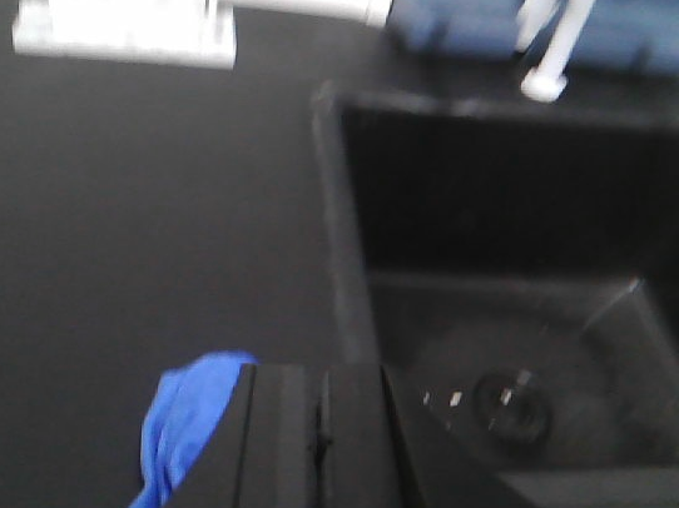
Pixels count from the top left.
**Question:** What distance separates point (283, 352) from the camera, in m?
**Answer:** about 0.410m

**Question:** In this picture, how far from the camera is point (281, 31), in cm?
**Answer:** about 71.2cm

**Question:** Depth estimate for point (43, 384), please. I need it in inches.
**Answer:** about 14.5in

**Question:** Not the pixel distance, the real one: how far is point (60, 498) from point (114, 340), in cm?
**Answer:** about 10.1cm

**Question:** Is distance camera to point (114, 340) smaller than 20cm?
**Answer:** no

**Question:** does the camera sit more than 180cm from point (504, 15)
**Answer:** no

